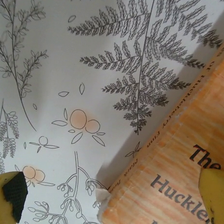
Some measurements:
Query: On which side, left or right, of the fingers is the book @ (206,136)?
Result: The book @ (206,136)? right.
